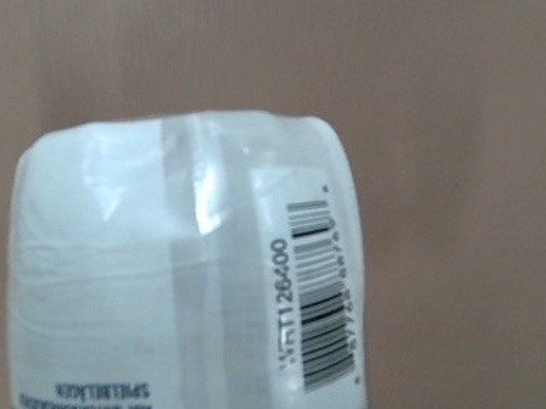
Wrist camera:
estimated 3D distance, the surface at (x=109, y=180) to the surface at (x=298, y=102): 11.2 cm
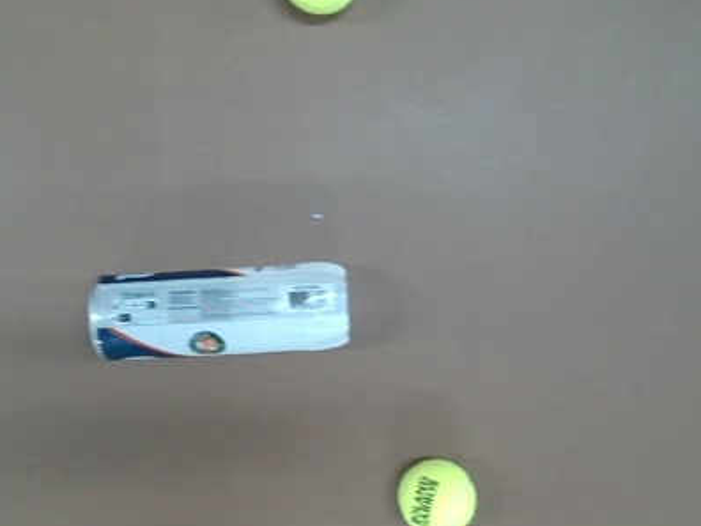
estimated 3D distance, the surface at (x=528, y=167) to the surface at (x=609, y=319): 15.8 cm
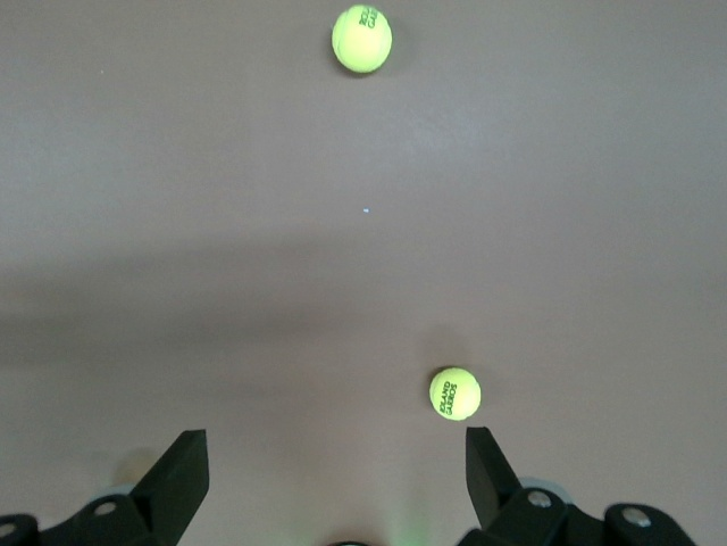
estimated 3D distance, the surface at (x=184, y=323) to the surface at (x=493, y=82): 51.7 cm
